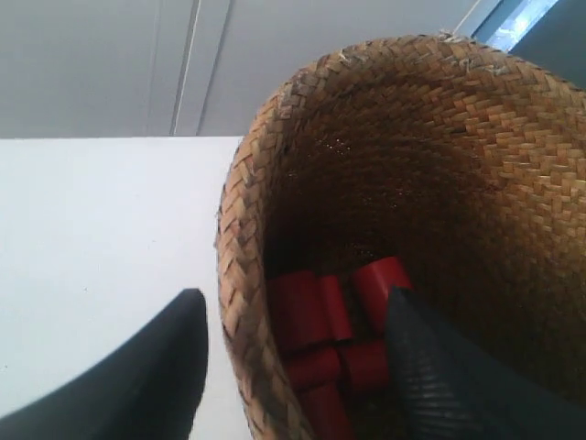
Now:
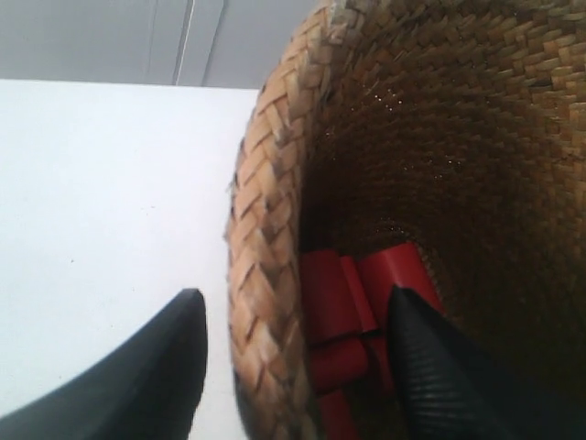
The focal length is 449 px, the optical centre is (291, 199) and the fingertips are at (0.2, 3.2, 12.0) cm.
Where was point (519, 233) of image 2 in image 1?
[463, 251]
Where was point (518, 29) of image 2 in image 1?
[432, 93]
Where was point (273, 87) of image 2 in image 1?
[243, 149]
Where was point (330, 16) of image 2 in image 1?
[280, 102]
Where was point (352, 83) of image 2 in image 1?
[304, 139]
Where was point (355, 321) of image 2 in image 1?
[330, 332]
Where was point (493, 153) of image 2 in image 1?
[432, 185]
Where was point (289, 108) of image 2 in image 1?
[253, 163]
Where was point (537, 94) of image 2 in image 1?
[457, 139]
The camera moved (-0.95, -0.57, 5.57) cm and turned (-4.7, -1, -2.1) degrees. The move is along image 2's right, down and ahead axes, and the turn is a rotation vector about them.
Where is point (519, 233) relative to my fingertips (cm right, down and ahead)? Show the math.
Same point in image 1: (463, 251)
Lens distortion: small
Without the rotation = (463, 251) rotated by (4.7, 1, 2.1) degrees = (470, 221)
Disparity in x = 470 − 519 = -49 px
Pixels from centre = 470 − 291 = 179 px
Depth = (focal length × move right − pixels from centre × move ahead) / disparity = (449 × (-0.95) − 179 × 5.57) / (-49) = (-426.55 − 997.03) / (-49) = -1423.58 / (-49) = 29.1 cm
Right of the camera ≈ 14.7 cm
Down from the camera ≈ 2.1 cm
Offset = (right, down, depth) − fingertips = (14.7, 2.1, 29.1) − (0.2, 3.2, 12.0) = (14.5, -1.1, 17.1) cm
Would closing now pinch that exact spot? no
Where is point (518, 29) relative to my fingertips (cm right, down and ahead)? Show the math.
Same point in image 1: (432, 93)
Lens distortion: small
Without the rotation = (432, 93) rotated by (4.7, 1, 2.1) degrees = (449, 58)
Disparity in x = 449 − 518 = -69 px
Pixels from centre = 449 − 291 = 158 px
Depth = (focal length × move right − pixels from centre × move ahead) / disparity = (449 × (-0.95) − 158 × 5.57) / (-69) = (-426.55 − 880.06) / (-69) = -1306.61 / (-69) = 18.9 cm
Right of the camera = (x − centre x) × depth / focal length = (518 − 291) × 18.9 / 449 = 9.6 cm
Down from the camera = (y − centre y) × depth / focal length = (29 − 199) × 18.9 / 449 = -7.2 cm
Offset = (right, down, depth) − fingertips = (9.6, -7.2, 18.9) − (0.2, 3.2, 12.0) = (9.4, -10.4, 6.9) cm
Would closing now pinch that exact spot? no
